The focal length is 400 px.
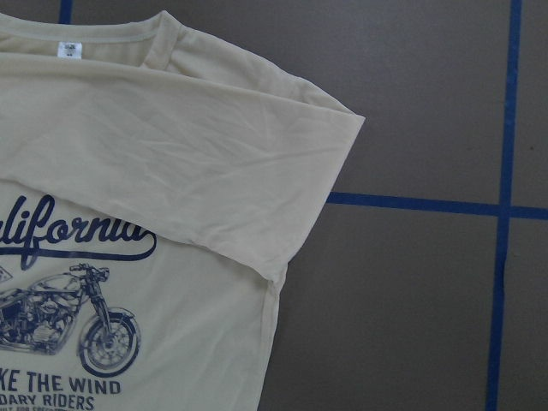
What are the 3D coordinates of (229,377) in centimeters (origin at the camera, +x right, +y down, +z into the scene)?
(-3.8, 14.4, 32.9)

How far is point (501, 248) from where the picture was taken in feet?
1.119

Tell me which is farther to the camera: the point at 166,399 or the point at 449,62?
the point at 449,62

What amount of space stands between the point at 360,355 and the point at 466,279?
0.111m

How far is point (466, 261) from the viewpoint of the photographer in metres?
0.340

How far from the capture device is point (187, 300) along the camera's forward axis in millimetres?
331

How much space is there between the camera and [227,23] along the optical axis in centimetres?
35.1

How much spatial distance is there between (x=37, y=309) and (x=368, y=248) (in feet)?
0.930

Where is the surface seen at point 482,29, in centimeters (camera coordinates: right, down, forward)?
(18.5, -15.6, 35.2)

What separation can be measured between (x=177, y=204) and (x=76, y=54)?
0.527 ft

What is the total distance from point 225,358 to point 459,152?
267mm

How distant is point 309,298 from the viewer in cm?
33.7

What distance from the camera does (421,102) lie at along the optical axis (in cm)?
34.8

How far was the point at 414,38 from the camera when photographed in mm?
351

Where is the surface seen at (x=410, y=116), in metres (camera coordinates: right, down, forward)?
(0.119, -0.077, 0.347)

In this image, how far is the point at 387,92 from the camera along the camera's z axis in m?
0.348

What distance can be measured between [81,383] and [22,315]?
0.246 ft

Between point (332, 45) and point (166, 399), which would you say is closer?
point (166, 399)

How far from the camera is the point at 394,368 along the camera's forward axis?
1.097 feet

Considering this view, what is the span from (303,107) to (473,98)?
15.1 centimetres
